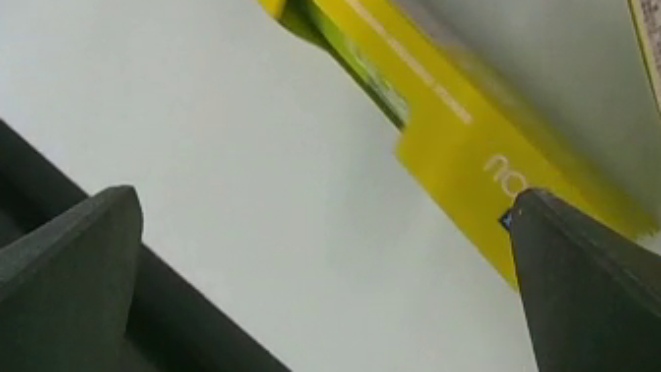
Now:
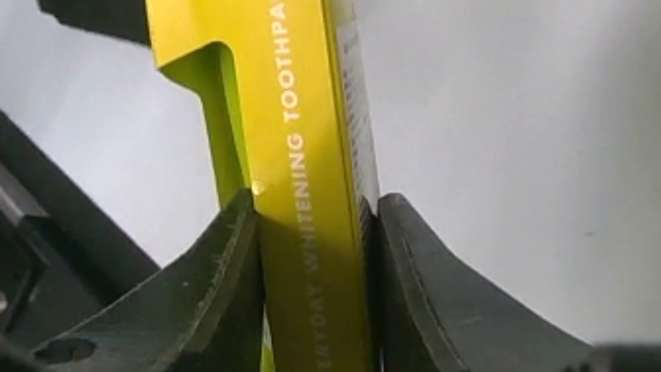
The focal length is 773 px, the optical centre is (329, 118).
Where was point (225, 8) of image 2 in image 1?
moved
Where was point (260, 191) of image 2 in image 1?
moved
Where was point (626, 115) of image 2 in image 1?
out of view
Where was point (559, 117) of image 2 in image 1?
out of view
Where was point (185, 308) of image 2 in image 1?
on the gripper
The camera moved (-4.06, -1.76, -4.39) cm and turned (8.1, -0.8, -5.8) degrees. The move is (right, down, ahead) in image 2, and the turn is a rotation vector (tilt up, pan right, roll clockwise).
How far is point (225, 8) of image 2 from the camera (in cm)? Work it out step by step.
Same point in image 1: it moved, so can't triangulate
Estimated depth ≈ 12.1 cm
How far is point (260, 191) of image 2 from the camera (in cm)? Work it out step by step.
Same point in image 1: it moved, so can't triangulate
Estimated depth ≈ 12.5 cm
